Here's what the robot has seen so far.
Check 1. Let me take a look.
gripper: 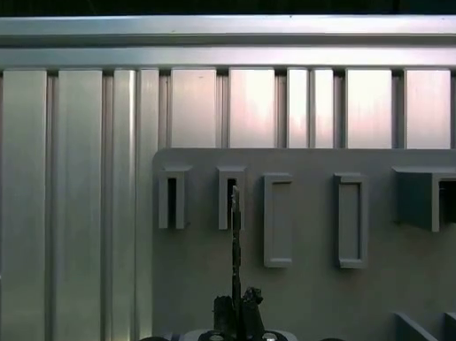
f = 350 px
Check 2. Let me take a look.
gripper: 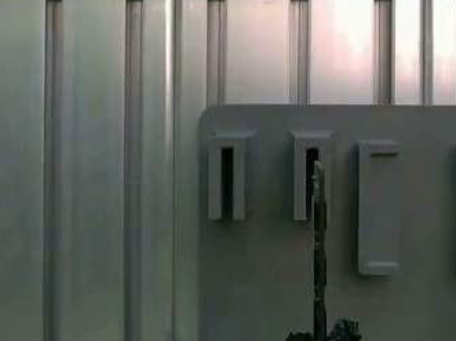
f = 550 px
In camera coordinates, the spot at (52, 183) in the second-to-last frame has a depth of 23.7cm.
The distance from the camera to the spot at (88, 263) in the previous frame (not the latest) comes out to 23.7cm.
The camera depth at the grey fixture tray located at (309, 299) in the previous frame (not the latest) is 23.3cm.
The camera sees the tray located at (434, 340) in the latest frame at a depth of 24.7cm.
